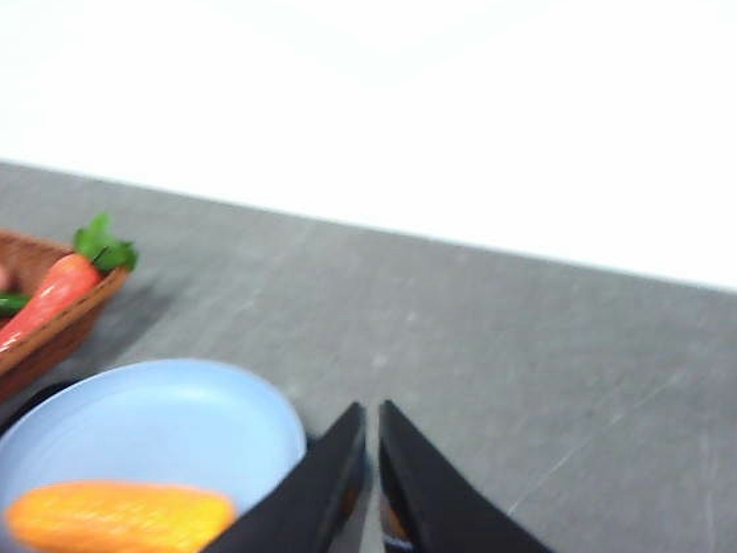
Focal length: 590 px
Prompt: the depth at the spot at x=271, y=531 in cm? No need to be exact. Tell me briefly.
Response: About 7 cm from the camera.

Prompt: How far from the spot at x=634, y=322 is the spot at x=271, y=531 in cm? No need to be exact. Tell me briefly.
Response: The distance is about 65 cm.

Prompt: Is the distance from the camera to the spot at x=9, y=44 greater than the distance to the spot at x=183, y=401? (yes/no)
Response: Yes.

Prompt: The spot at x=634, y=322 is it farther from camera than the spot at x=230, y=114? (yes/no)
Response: No.

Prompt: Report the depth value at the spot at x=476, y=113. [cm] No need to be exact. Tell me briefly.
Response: That's 69 cm.

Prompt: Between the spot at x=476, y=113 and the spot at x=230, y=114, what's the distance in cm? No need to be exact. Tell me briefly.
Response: It comes to 31 cm.

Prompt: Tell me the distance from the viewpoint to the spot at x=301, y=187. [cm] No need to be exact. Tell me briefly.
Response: Looks like 79 cm.

